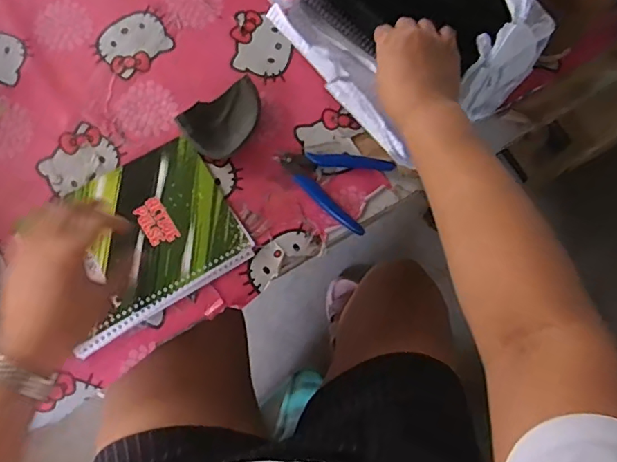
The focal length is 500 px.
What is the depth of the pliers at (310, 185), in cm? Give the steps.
Opposite edges: (281, 163), (395, 164)
Actual span across the line of sight ≈ 12.2 cm
Span in the image = √((395 − 281)² + (164 − 163)²) = 114 px
Depth = focal length × actual span / span in the image = 500 × 12.2 / 114 = 53.5 cm
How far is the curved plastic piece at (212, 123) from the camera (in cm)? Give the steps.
Opposite edges: (185, 137), (257, 90)
Actual span across the line of sight ≈ 9.3 cm
Span in the image = √((257 − 185)² + (137 − 90)²) = 86 px
Depth = focal length × actual span / span in the image = 500 × 9.3 / 86 = 54.1 cm
